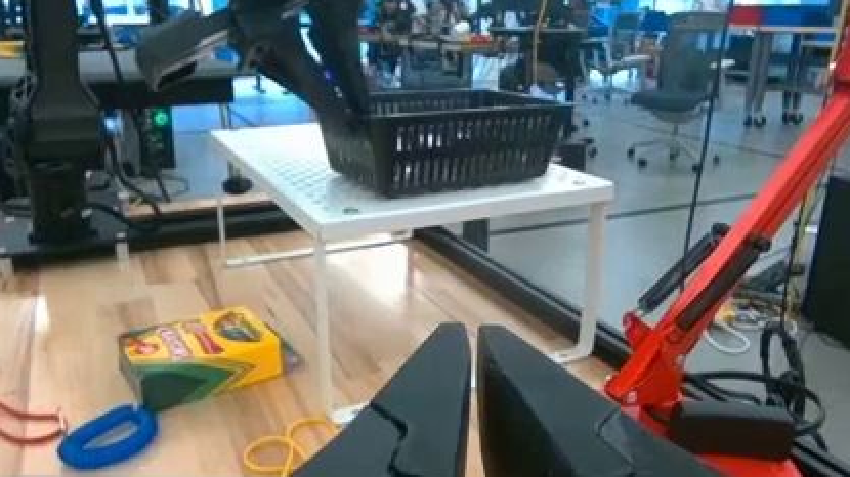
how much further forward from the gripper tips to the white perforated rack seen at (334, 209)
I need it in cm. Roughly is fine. around 28 centimeters
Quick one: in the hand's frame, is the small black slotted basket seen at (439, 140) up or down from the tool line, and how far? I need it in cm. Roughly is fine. down: 3 centimeters
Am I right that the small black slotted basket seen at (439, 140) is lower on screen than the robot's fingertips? no
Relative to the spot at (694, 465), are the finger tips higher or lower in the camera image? higher
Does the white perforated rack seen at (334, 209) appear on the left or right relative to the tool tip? left
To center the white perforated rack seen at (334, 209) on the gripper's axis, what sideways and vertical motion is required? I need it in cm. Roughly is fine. left: 6 centimeters, down: 7 centimeters
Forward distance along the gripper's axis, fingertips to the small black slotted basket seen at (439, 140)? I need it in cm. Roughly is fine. around 29 centimeters
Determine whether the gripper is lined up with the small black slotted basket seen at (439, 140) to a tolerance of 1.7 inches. yes
